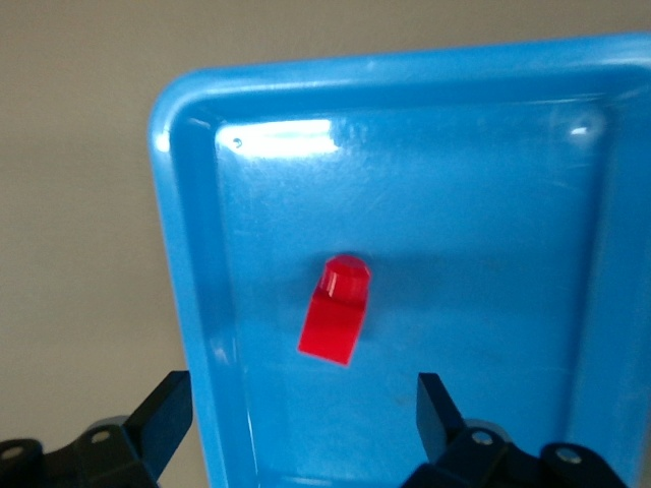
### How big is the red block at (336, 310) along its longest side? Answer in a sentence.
The true length of the red block at (336, 310), not its pixel size, is 6.1 cm.

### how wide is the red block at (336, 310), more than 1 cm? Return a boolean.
True

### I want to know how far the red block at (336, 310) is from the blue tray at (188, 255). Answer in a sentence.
The distance from the red block at (336, 310) to the blue tray at (188, 255) is 8.9 cm.

